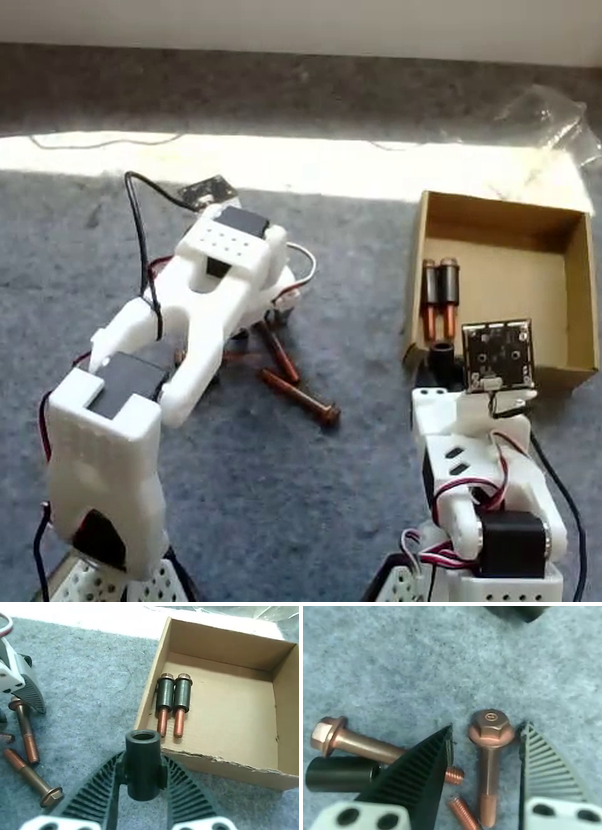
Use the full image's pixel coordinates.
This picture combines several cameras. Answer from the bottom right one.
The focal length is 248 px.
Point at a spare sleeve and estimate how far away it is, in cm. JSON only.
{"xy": [337, 774], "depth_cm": 11.9}
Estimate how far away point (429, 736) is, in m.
0.12
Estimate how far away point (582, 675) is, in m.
0.11
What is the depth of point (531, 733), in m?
0.11
